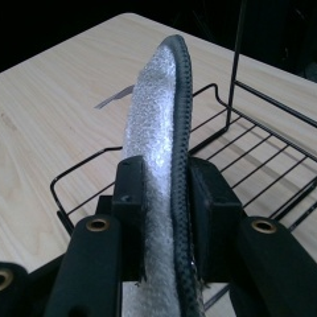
Relative to the camera, the insole at (160, 111) sits at a depth of 0.11 meters.
distance from the rack at (254, 140) to the insole at (160, 111) is roughly 0.22 meters
The z-distance from the camera to the rack at (254, 140) is 0.31 meters.
The spot at (125, 36) appears at a camera distance of 0.49 meters.
